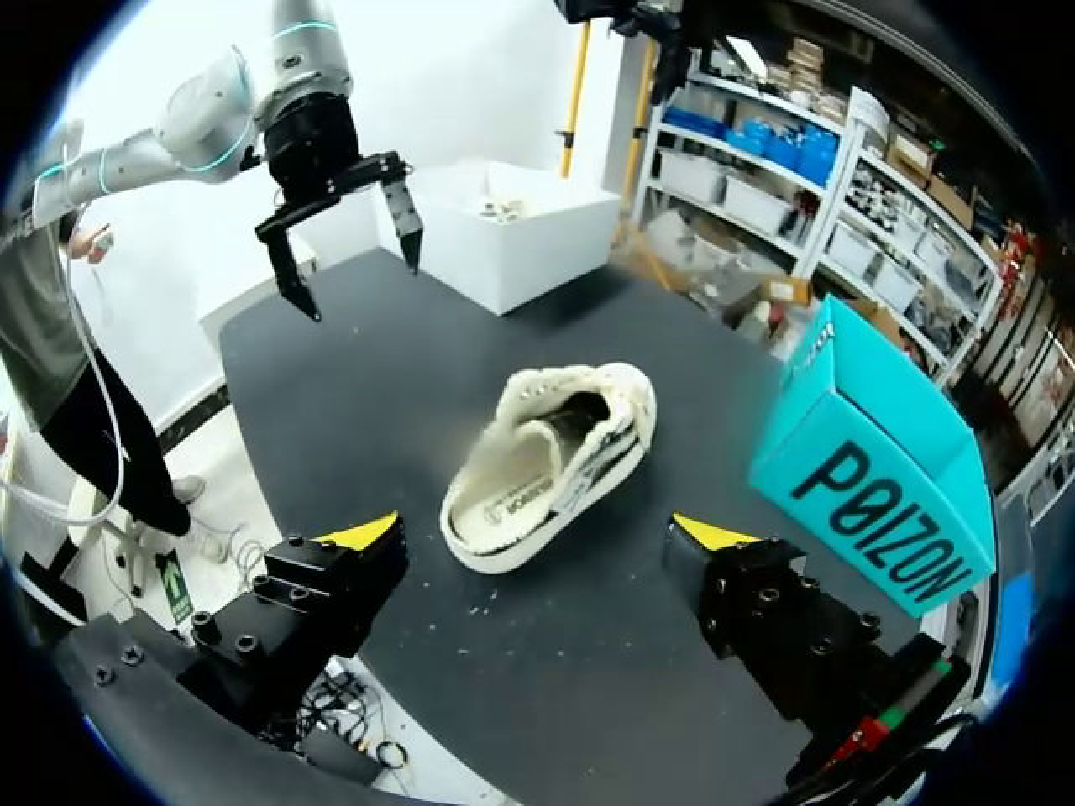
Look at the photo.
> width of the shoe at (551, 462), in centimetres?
11 cm
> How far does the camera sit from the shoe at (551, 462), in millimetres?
270 mm
